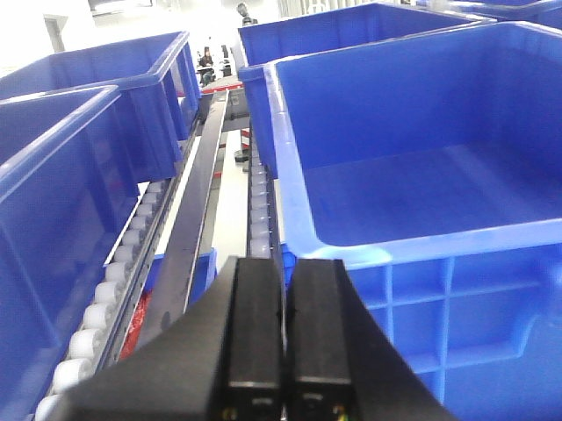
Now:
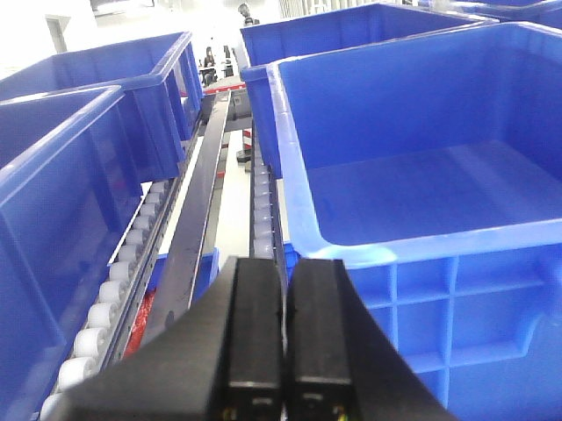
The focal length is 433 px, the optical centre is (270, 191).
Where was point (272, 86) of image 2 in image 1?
[269, 86]
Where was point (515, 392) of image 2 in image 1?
[511, 393]
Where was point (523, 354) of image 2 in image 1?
[519, 355]
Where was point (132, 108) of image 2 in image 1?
[128, 108]
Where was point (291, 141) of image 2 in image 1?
[288, 141]
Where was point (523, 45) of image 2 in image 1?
[521, 45]
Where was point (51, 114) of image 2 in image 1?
[47, 114]
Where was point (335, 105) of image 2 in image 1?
[333, 105]
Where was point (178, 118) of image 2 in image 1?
[175, 118]
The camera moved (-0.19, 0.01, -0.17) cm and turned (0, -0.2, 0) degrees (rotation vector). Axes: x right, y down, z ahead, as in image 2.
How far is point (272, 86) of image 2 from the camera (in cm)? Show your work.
Match in image 1: (269, 86)
Lens distortion: small
With the camera's turn undone = (269, 86) rotated by (0, 0.2, 0) degrees = (271, 86)
Disparity in x = 271 − 272 = -1 px, too small to triangulate
Depth by eye ≈ 45.7 cm
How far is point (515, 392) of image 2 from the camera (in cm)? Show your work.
Match in image 1: (511, 393)
Lens distortion: small
With the camera's turn undone = (511, 393) rotated by (0, 0.2, 0) degrees = (513, 393)
Disparity in x = 513 − 515 = -2 px, too small to triangulate
Depth by eye ≈ 24.5 cm
